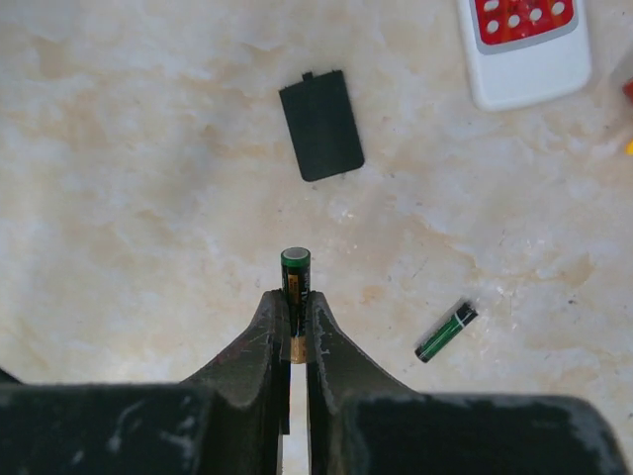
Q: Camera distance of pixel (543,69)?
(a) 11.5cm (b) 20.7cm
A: (b)
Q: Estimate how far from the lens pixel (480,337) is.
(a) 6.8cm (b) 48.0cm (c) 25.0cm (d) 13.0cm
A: (c)
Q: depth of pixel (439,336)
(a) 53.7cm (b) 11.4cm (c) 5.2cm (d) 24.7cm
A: (d)
